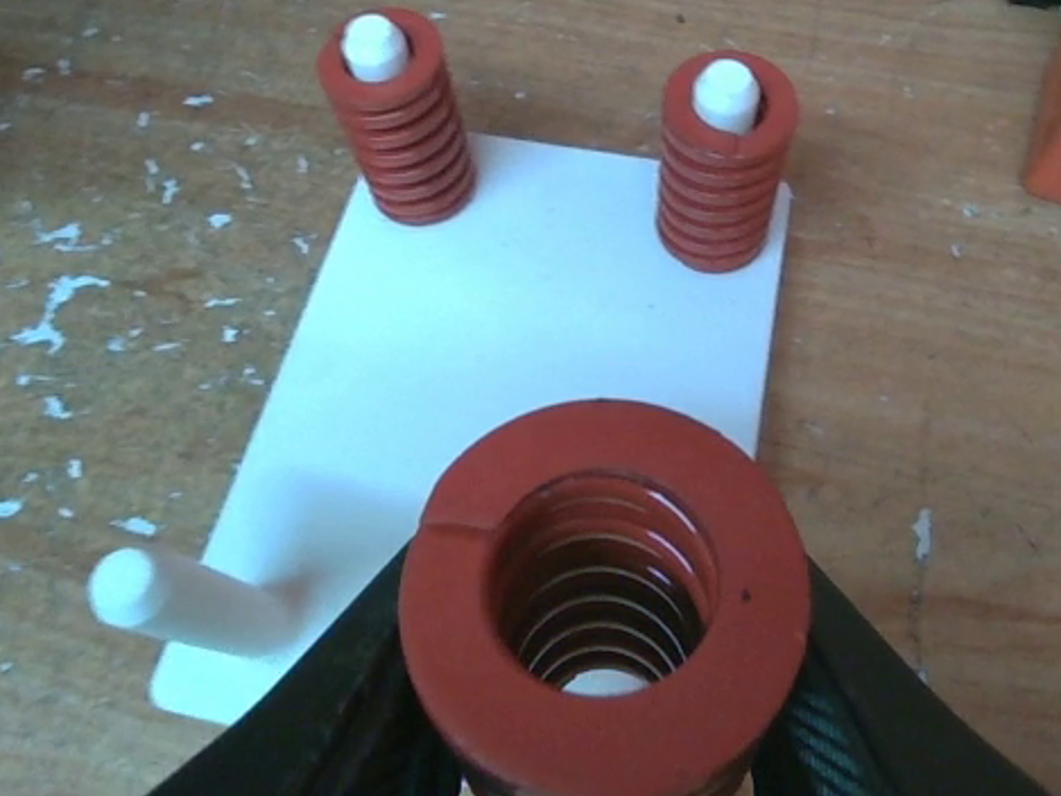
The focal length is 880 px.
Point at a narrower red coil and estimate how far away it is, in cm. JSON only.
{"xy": [403, 123], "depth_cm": 19.7}
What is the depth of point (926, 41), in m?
0.28
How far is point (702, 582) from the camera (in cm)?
6.7
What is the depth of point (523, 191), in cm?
24.3
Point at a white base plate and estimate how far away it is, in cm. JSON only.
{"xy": [512, 308], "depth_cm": 22.6}
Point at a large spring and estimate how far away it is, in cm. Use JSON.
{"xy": [602, 591], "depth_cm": 7.9}
